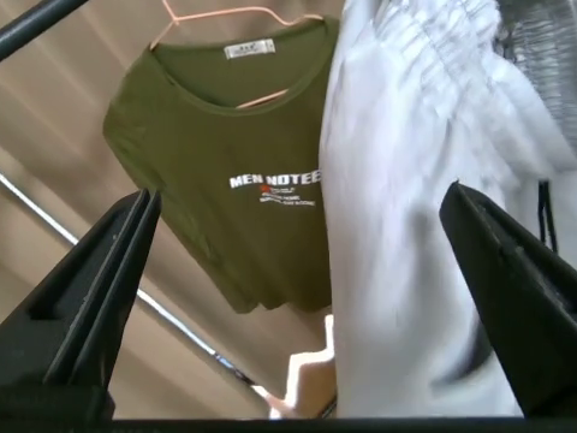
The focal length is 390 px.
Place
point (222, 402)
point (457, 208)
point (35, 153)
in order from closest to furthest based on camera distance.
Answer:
point (457, 208)
point (35, 153)
point (222, 402)

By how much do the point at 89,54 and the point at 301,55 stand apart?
0.361m

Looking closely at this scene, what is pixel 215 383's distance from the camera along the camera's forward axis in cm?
104.2

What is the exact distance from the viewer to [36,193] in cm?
64.4

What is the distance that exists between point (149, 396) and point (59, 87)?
2.379ft

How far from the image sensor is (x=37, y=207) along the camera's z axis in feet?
2.139

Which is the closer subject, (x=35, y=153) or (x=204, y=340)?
(x=35, y=153)

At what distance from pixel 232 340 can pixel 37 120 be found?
0.688 meters

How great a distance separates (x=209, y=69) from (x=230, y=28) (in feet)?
0.835

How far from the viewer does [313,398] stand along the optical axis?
1.173 meters

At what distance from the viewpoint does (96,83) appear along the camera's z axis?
65.2 centimetres

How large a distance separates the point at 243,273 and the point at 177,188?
215 mm

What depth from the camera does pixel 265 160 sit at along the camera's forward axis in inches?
23.97

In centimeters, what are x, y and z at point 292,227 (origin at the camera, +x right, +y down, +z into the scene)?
(0.5, 2.0, 68.3)

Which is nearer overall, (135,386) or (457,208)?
(457,208)

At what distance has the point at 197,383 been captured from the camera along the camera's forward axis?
3.333ft

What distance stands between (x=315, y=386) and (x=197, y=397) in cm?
35.9

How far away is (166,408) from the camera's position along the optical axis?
3.210ft

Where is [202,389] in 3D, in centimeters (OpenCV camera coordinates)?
(-23.2, 46.1, 103.5)

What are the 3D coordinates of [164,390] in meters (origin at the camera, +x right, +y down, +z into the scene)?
(-0.314, 0.436, 0.966)

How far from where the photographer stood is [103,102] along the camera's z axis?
670 mm

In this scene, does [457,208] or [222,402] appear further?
[222,402]

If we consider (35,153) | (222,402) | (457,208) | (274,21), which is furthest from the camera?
(222,402)
